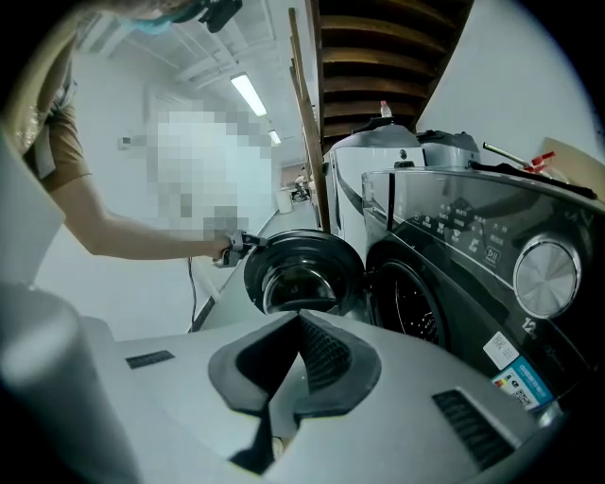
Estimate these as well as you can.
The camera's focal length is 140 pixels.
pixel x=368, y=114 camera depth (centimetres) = 113.0
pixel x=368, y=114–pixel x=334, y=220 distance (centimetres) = 123.8
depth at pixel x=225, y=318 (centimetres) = 101.8
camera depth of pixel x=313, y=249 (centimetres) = 45.4
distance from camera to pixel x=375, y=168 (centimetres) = 62.9
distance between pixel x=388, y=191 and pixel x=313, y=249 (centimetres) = 27.2
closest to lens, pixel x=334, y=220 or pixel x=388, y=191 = pixel x=388, y=191
